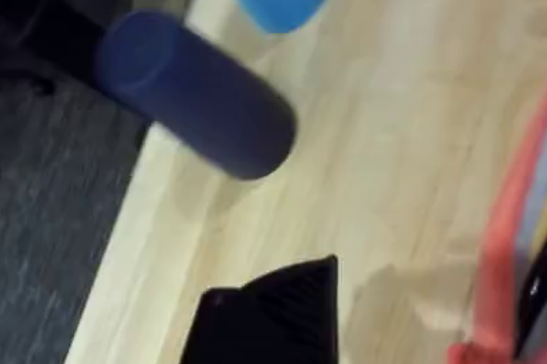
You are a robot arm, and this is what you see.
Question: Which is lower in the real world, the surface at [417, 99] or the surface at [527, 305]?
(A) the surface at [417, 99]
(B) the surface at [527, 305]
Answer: A

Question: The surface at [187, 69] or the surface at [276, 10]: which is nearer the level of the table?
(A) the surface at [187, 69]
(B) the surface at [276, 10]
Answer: B

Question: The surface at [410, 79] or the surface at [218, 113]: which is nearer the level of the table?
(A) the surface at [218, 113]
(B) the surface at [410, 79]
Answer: B

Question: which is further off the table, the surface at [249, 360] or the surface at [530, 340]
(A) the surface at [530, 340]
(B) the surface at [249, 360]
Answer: B

